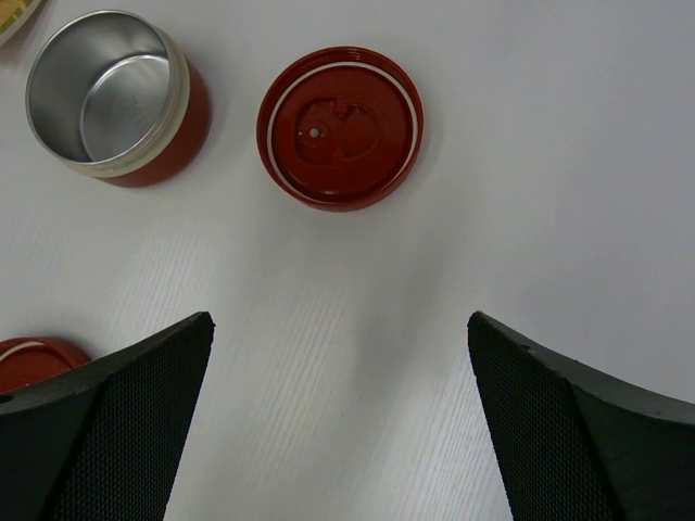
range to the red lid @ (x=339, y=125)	306 millimetres
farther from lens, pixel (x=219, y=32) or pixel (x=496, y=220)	pixel (x=219, y=32)
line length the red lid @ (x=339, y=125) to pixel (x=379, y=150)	36 millimetres
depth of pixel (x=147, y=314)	317 millimetres
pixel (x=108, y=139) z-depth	332 millimetres
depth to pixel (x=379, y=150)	298 millimetres
